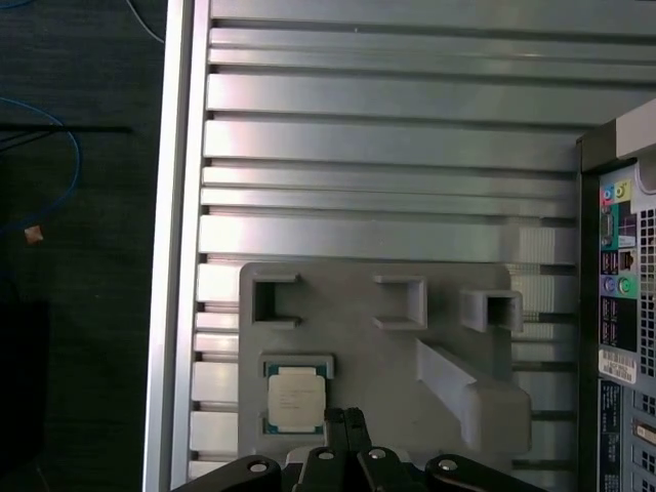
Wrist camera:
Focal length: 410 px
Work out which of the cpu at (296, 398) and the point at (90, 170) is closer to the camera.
the cpu at (296, 398)
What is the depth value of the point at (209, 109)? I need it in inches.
13.2 inches
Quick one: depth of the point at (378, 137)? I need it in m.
0.335 metres
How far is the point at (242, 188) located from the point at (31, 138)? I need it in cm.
115.3 centimetres
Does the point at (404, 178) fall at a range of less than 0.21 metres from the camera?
no
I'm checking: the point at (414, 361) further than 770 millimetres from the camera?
no
